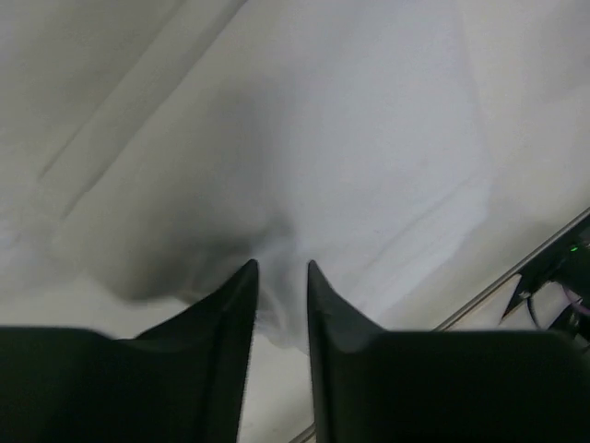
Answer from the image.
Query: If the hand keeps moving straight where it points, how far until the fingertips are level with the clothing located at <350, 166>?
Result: Roughly 2.2 in.
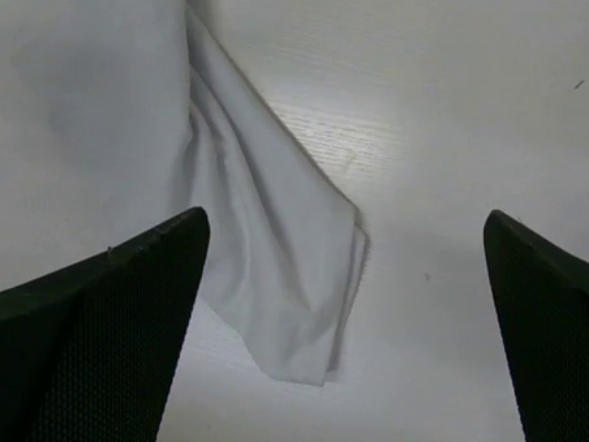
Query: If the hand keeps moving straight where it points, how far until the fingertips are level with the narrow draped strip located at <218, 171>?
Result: Roughly 5.5 in.
